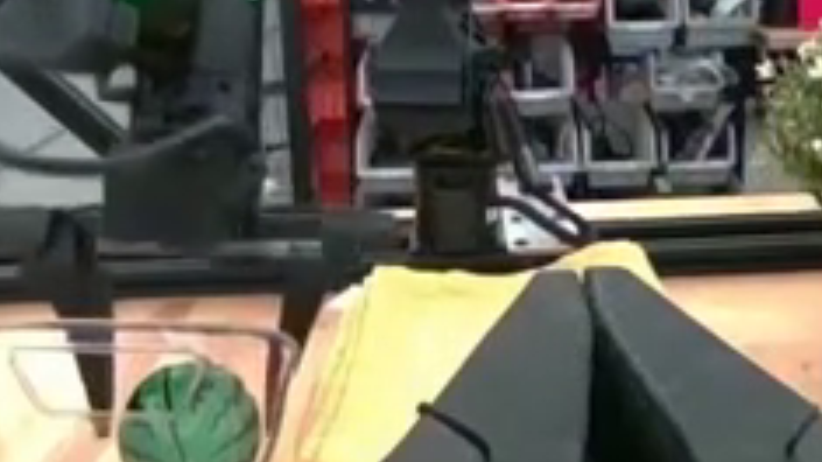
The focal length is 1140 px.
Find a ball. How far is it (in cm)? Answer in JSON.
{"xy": [194, 411], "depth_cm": 48.0}
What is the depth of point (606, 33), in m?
2.243
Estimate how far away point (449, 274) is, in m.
0.679
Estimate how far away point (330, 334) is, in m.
0.676
